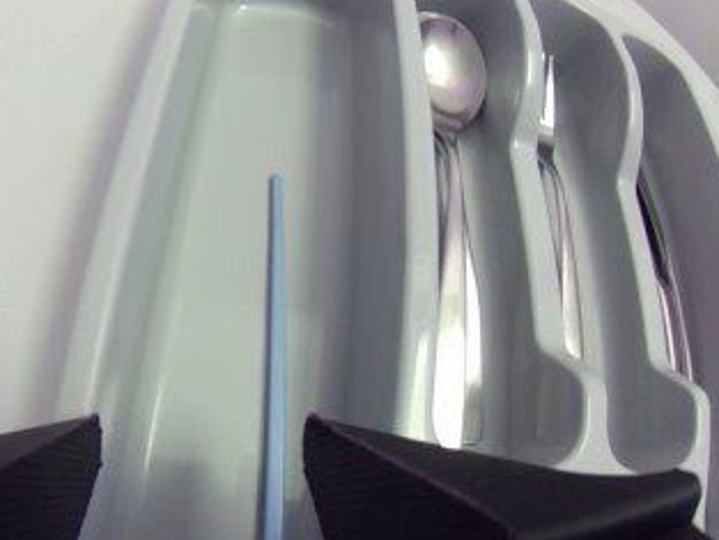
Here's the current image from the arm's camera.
The spoon at [453, 74] and the spot at pixel [632, 244] sit about 11 cm from each other.
Between the spot at pixel [109, 338] and the spot at pixel [410, 458], the distance is 8 cm.
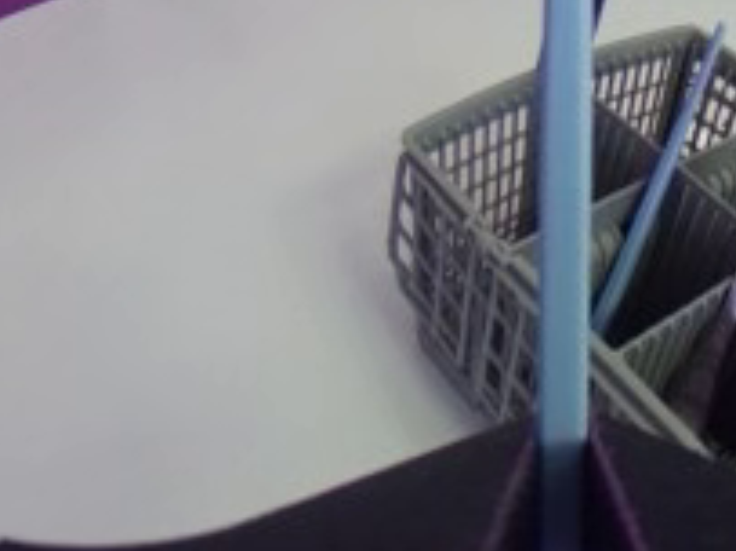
The spot at pixel [183, 12] and the cutlery basket at [498, 266] sit about 40 cm from each other.
Between the spot at pixel [429, 99] and the spot at pixel [262, 433], the distance is 23 cm.
